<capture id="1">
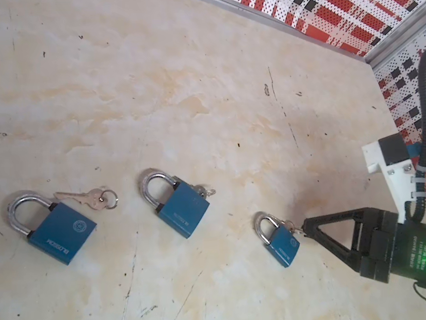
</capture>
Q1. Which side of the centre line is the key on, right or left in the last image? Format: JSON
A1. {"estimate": "left"}

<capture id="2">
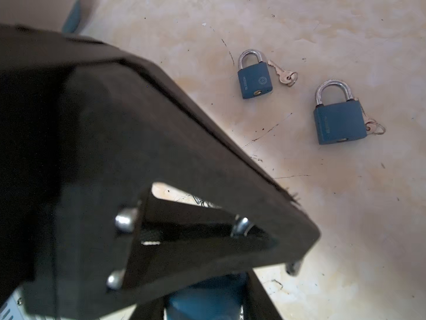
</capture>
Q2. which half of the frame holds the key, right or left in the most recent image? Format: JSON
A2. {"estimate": "right"}

